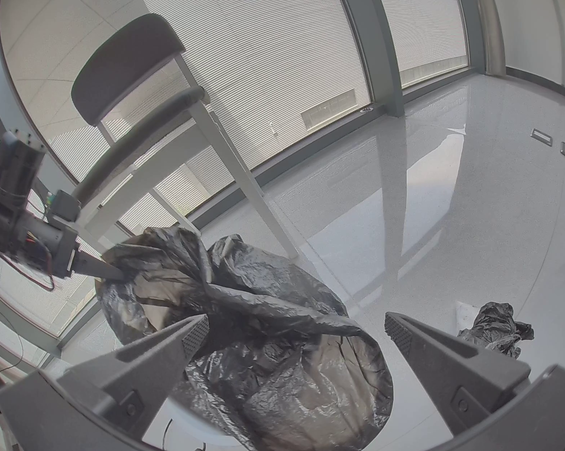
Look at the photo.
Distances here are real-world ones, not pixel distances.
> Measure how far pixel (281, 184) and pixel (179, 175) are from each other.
roughly 438 mm
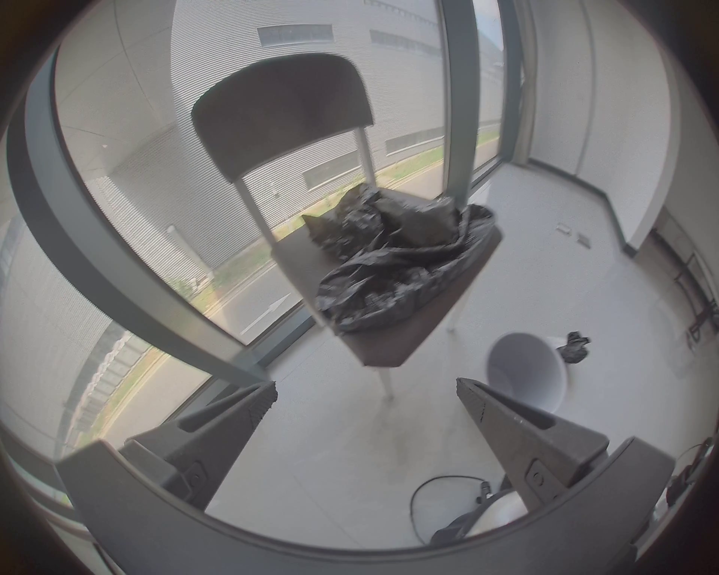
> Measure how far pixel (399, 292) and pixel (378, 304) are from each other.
roughly 31 mm
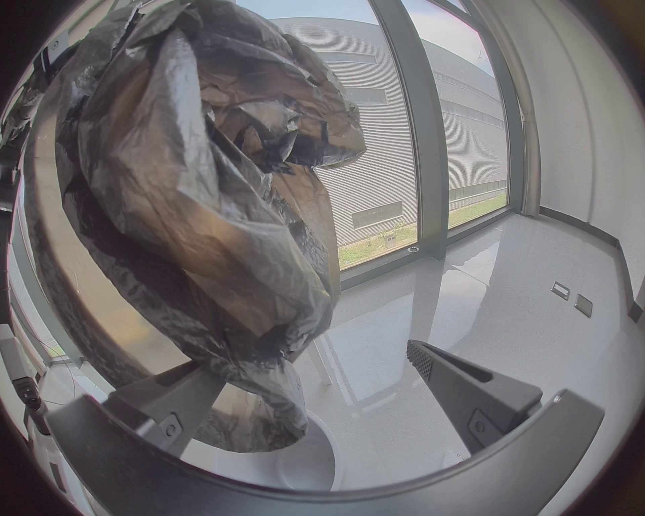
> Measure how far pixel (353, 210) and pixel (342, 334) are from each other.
roughly 582 mm
